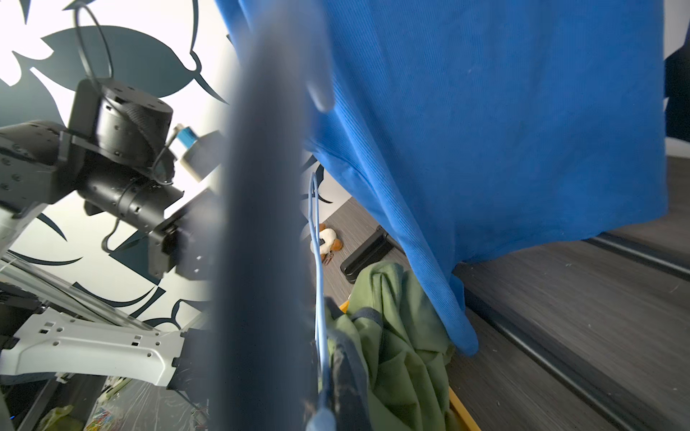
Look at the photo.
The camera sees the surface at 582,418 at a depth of 232 mm.
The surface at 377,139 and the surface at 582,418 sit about 316 mm from each other.
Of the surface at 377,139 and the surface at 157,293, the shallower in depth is the surface at 377,139.
